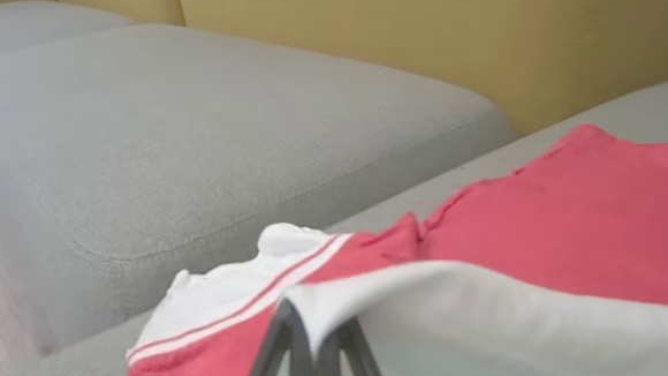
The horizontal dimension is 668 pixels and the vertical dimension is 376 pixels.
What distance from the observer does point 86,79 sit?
90.3 centimetres

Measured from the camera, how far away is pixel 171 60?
0.963m

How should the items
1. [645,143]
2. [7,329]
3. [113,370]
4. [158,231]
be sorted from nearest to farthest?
[113,370]
[645,143]
[158,231]
[7,329]

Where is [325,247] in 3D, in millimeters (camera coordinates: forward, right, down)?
(351, -6, 37)

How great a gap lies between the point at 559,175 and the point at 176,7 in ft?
4.427

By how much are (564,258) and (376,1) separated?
69.6 centimetres

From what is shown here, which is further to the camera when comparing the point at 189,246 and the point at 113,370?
the point at 189,246

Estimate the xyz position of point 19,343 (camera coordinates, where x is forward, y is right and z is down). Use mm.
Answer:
(904, -537, 261)

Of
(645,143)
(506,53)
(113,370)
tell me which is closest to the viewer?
(113,370)

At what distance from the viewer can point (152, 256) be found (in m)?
0.476

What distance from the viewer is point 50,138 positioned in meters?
0.707

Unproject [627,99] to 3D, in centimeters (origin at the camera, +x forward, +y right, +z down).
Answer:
(62.6, 31.2, -9.2)

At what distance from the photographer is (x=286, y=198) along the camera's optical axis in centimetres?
54.0

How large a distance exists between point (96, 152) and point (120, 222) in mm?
161

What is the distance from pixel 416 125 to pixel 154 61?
0.513 meters

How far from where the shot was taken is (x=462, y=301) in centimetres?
11.2

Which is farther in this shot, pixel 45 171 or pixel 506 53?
pixel 506 53

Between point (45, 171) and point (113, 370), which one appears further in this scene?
point (45, 171)

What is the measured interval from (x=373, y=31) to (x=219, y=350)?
0.755 meters

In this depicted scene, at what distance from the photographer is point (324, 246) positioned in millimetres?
355

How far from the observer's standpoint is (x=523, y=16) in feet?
2.389

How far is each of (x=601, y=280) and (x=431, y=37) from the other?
62.4 cm

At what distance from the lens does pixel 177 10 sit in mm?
1539
